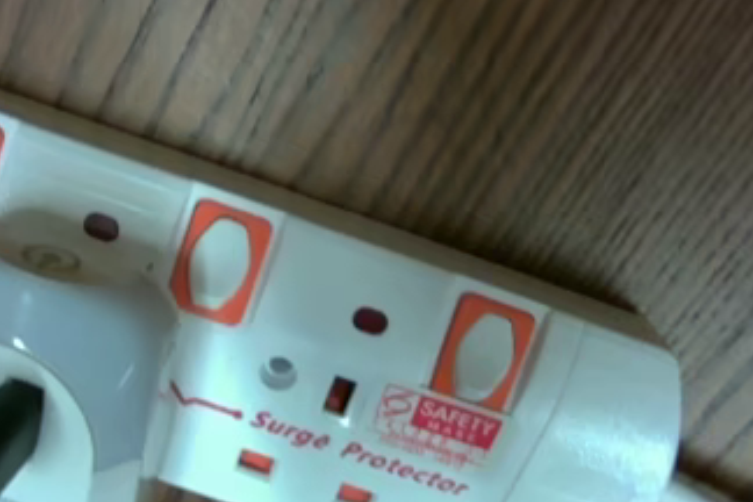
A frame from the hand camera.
(1) What would you say the width of the orange-framed switch at <489, 333> is?
Solution: About 16 mm, judging by the image.
